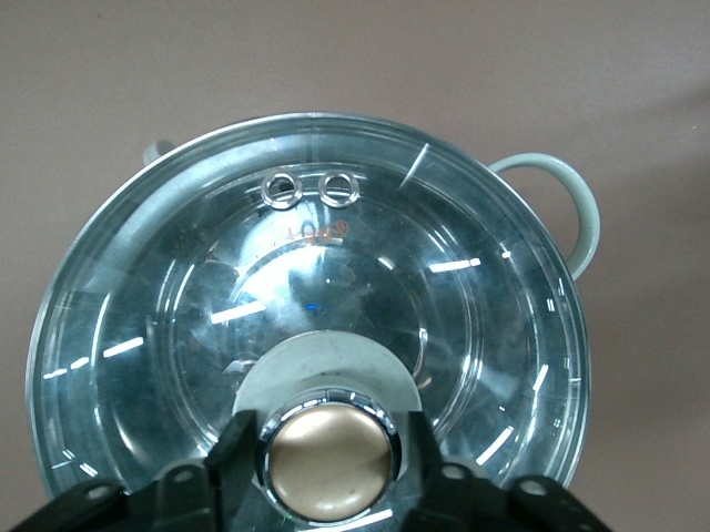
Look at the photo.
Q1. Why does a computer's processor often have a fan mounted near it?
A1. The fan carries heat away so the processor doesn't overheat.

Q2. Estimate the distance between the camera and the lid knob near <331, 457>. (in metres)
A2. approx. 0.135 m

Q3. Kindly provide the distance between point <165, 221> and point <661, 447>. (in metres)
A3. approx. 0.420 m

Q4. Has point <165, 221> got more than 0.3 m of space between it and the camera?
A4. no

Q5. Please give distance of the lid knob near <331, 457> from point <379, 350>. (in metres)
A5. approx. 0.042 m

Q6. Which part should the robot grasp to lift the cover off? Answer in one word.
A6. Knob

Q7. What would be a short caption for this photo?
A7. Gripper over a lidded pot

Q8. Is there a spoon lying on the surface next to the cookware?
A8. No, there isn't

